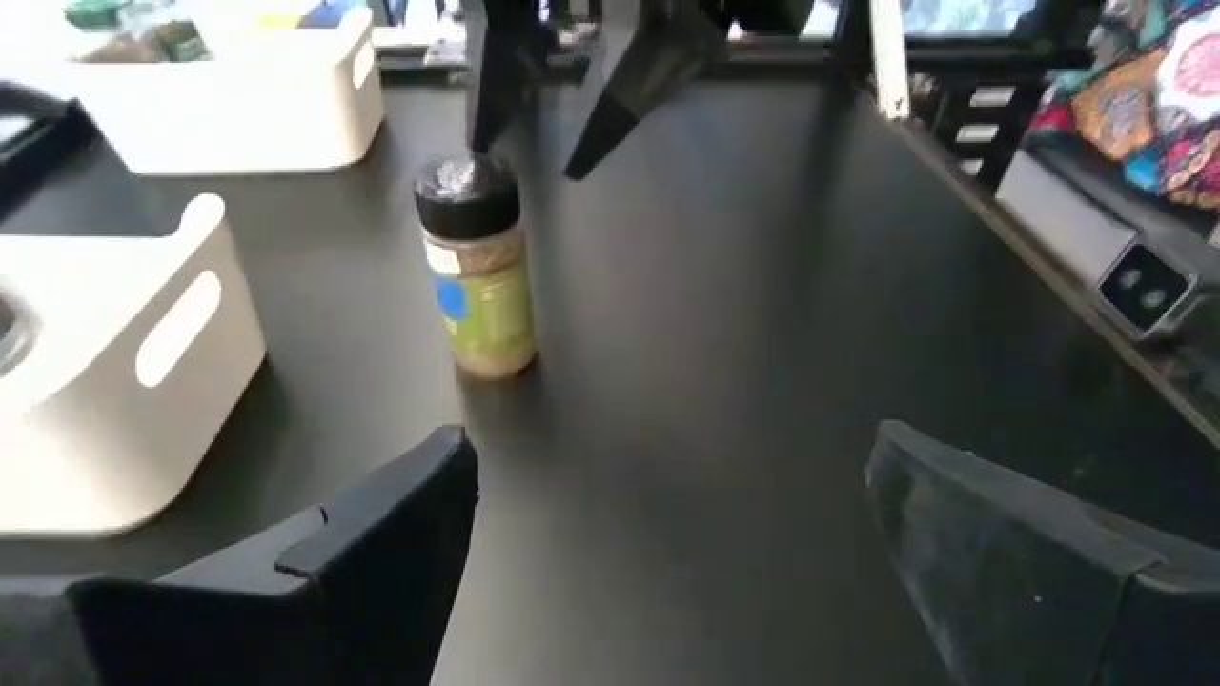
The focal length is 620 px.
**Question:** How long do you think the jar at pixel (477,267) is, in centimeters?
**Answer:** 10.7 cm

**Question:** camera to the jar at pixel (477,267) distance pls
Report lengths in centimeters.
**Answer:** 26.9 cm

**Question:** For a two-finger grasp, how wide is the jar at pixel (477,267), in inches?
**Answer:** 1.7 in

